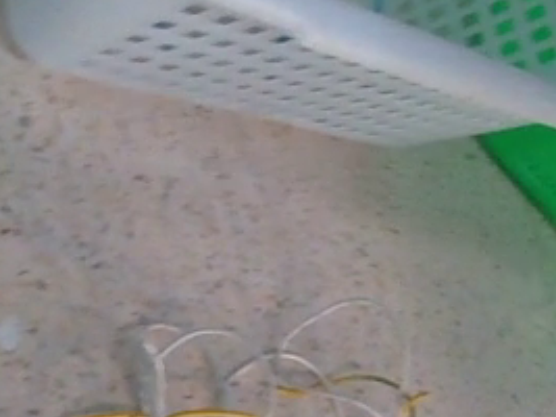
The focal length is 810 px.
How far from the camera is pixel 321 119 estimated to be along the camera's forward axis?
0.321 m

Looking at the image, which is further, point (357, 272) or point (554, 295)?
point (554, 295)

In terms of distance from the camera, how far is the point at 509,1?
14.50 inches

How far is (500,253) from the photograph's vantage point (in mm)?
424

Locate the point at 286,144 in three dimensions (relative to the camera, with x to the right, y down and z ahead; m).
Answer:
(0.003, -0.026, 0.339)

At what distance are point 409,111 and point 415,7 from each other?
0.336 ft

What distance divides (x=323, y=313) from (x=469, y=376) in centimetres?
9.2

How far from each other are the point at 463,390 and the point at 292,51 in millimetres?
190

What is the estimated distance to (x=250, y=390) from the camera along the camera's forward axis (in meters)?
0.279

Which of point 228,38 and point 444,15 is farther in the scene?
point 444,15

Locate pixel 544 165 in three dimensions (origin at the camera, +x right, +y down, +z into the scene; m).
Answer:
(0.137, -0.021, 0.428)

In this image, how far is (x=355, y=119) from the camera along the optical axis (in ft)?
1.052

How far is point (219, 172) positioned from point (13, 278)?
0.098 metres

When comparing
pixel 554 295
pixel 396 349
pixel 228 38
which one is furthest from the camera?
pixel 554 295

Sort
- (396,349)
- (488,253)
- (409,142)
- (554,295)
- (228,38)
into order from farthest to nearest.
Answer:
(554,295), (488,253), (409,142), (396,349), (228,38)

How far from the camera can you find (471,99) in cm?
24.5

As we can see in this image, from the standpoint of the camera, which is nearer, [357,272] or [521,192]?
[357,272]

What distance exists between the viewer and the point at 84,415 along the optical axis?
23.3 centimetres

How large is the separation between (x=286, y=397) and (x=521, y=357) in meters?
0.163

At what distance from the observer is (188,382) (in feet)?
0.862

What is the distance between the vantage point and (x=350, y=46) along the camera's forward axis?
206 mm

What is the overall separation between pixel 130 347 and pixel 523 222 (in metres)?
0.271

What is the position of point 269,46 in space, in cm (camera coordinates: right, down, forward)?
(-0.3, -4.6, 24.0)
